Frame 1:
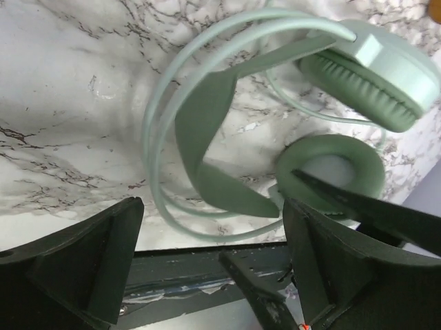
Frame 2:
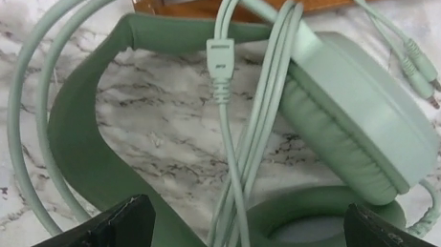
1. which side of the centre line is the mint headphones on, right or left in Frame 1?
right
